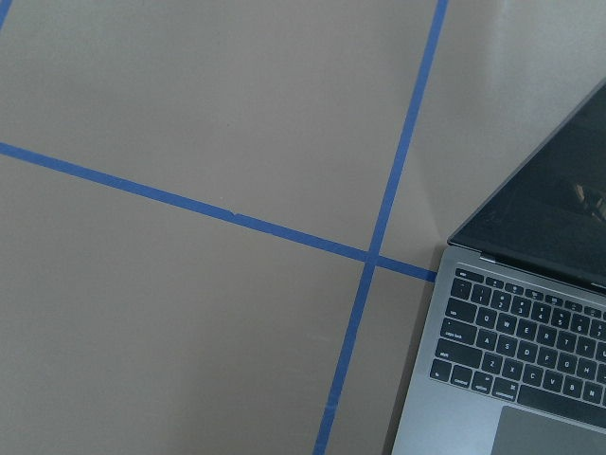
spatial distance the surface at x=187, y=56 to the surface at x=429, y=380 ... 14.8 in
lens-to-surface at x=429, y=380 distance ... 15.4 in
3D dist the surface at x=20, y=241 to the surface at x=372, y=326 ... 12.9 in
direct distance the surface at x=23, y=287–the surface at x=143, y=335 ... 4.5 in
the surface at x=277, y=415 camera depth ... 15.3 in
the surface at x=372, y=326 distance from viewpoint ... 15.8 in
